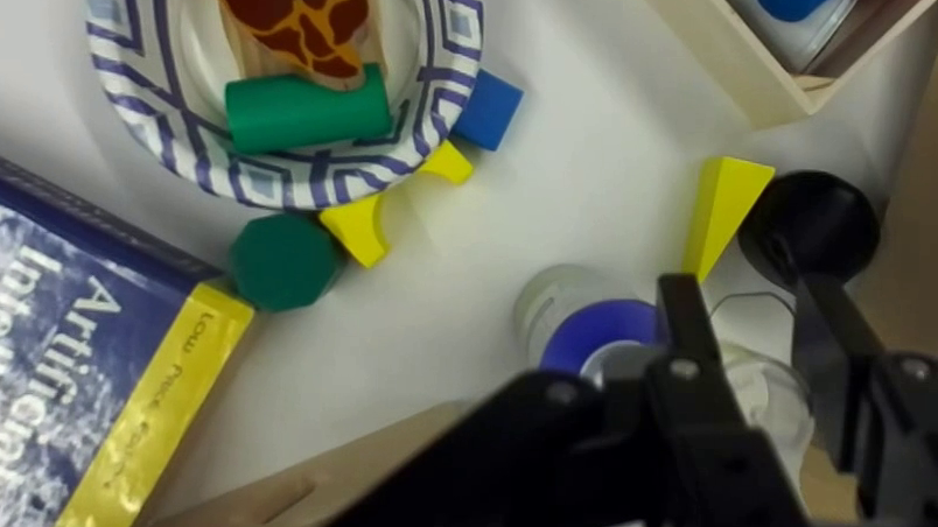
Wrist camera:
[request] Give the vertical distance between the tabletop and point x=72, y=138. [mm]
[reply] about 0 mm
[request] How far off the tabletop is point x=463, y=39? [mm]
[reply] about 39 mm
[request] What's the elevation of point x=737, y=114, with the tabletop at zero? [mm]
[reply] about 0 mm
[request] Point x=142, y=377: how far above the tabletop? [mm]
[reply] about 55 mm
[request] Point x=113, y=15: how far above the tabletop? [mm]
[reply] about 39 mm
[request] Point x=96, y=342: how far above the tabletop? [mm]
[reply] about 55 mm
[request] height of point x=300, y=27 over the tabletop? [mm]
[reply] about 42 mm
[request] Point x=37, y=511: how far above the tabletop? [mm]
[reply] about 57 mm
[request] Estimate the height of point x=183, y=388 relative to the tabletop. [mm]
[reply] about 54 mm
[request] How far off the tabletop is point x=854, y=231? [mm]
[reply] about 44 mm
